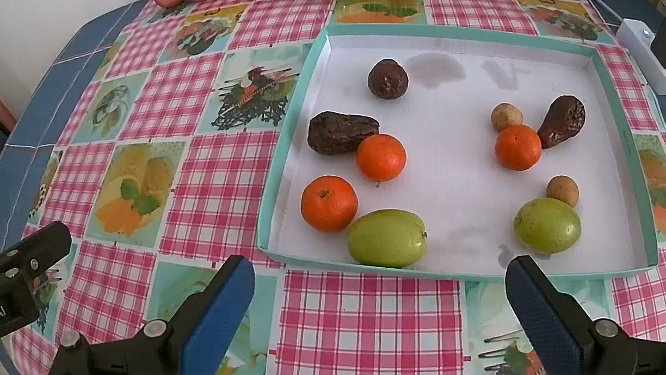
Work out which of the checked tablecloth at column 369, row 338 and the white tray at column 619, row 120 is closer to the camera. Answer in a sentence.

In the depth comparison of the checked tablecloth at column 369, row 338 and the white tray at column 619, row 120, the closer one is the checked tablecloth.

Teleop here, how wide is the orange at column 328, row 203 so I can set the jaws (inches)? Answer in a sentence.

The real-world width of the orange at column 328, row 203 is close to 1.5 in.

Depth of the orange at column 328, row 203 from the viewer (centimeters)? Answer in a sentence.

Looking through the camera, the orange at column 328, row 203 is about 21.5 cm away.

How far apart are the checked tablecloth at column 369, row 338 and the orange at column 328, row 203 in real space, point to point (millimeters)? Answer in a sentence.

The estimated distance from the orange at column 328, row 203 to the checked tablecloth at column 369, row 338 is 93 mm.

